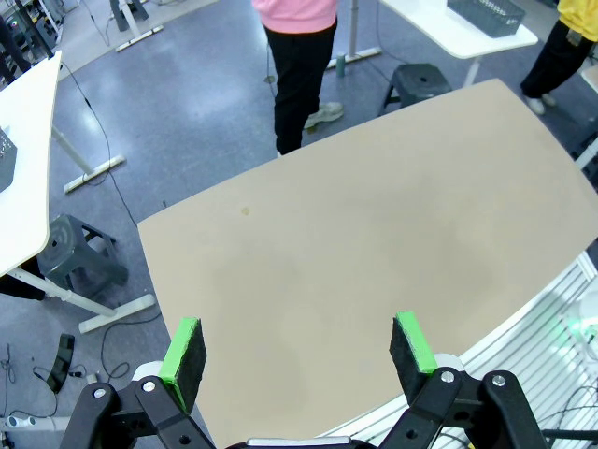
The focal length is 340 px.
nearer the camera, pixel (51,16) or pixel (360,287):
pixel (360,287)
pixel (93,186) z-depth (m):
1.94
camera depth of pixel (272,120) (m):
2.04
